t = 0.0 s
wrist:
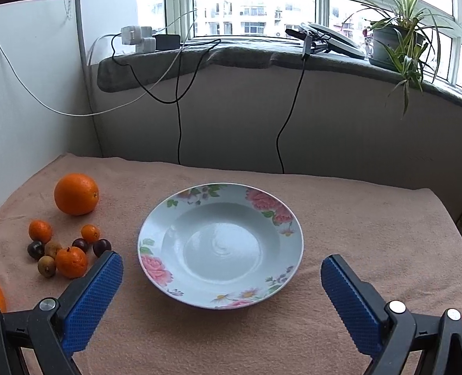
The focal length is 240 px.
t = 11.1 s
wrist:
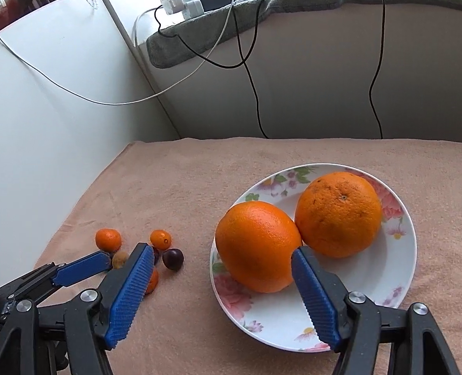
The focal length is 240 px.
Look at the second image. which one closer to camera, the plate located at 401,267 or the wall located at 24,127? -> The plate is the nearer one.
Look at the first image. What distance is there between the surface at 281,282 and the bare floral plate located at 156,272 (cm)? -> roughly 12.2 cm
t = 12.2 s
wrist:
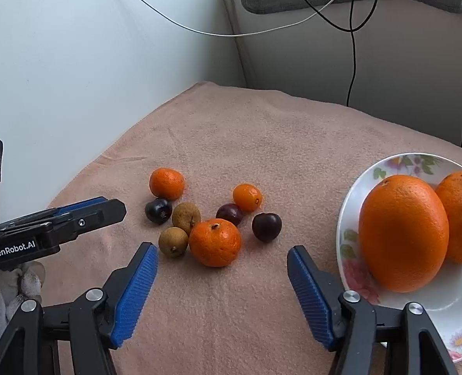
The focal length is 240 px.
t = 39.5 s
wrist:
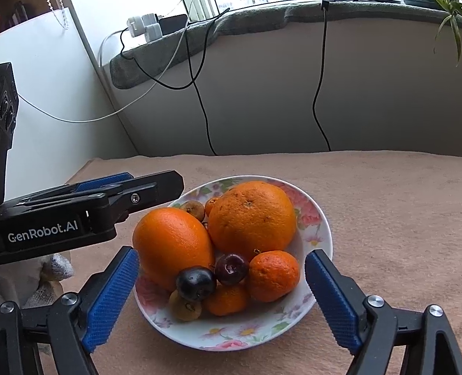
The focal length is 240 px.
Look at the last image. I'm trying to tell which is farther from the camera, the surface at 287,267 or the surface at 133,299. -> It's the surface at 133,299.
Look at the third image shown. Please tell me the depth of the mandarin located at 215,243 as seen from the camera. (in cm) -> Somewhere near 17.2 cm.
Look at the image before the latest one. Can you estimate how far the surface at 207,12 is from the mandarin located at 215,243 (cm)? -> Looks like 45.4 cm.
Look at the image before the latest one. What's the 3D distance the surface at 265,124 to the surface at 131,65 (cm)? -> About 23.5 cm, straight-line.
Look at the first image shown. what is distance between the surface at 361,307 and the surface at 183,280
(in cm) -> ~18.9 cm
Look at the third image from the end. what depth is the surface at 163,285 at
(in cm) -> 23.8 cm from the camera.
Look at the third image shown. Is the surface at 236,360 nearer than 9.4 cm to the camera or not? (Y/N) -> N
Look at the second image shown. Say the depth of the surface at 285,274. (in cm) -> Around 16.2 cm.
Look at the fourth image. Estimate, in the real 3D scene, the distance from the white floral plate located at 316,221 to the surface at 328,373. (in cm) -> Best guess: 12.7 cm.
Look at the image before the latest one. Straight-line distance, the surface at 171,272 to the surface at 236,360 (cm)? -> Approximately 9.4 cm.
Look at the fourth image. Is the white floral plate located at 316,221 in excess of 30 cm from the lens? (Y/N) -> N
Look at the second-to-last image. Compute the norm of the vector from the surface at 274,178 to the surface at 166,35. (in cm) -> My estimate is 32.2 cm.
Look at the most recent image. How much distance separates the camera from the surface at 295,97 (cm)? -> Depth: 39.1 cm.
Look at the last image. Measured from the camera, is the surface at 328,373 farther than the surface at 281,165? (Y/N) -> N
